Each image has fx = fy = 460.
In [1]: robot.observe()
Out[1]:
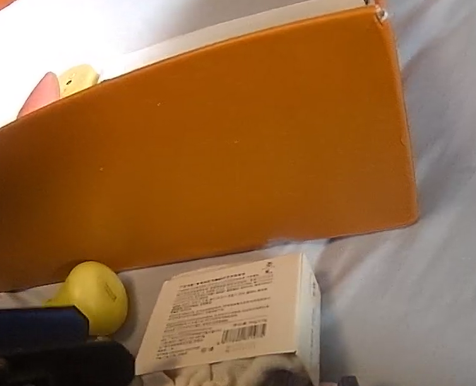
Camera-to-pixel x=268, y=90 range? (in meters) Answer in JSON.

{"result_m": 0.145}

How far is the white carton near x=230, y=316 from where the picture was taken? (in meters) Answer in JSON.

{"result_m": 0.155}

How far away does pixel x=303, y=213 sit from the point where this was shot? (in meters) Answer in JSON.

{"result_m": 0.197}

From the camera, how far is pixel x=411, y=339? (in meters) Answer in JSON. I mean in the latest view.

{"result_m": 0.175}

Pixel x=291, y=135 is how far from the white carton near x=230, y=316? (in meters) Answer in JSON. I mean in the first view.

{"result_m": 0.065}

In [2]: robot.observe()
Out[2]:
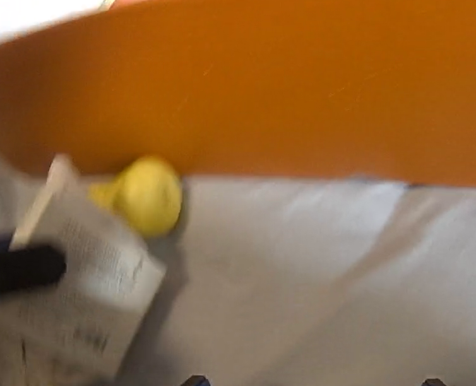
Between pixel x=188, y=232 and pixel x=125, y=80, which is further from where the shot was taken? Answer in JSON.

{"result": "pixel x=188, y=232"}

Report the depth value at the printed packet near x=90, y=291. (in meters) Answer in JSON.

{"result_m": 0.181}

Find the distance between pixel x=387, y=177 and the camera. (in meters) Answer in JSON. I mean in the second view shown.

{"result_m": 0.208}

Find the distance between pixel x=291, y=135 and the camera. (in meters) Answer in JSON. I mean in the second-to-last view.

{"result_m": 0.161}

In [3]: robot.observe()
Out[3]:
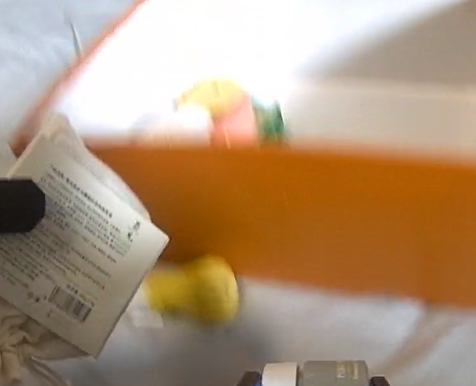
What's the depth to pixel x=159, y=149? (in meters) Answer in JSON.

{"result_m": 0.232}

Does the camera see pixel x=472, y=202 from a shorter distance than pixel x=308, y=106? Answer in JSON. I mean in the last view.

{"result": true}

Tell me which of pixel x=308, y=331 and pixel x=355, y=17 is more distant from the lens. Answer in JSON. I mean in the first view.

{"result": "pixel x=308, y=331"}

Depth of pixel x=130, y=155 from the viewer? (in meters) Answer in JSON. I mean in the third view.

{"result_m": 0.243}

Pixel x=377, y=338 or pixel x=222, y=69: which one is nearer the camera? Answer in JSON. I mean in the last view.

{"result": "pixel x=377, y=338"}

